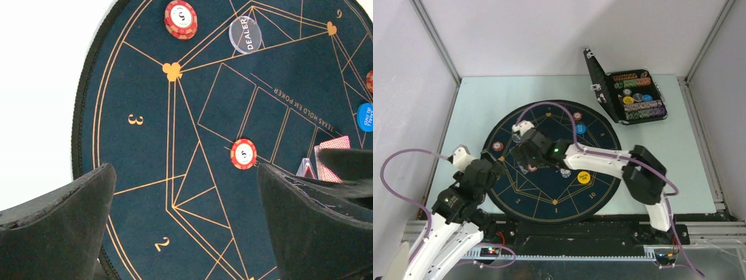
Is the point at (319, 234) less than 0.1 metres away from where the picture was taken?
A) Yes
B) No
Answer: A
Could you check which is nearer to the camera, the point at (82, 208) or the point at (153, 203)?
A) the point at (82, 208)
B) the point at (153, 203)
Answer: A
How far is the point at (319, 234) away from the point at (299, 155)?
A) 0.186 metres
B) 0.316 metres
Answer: B
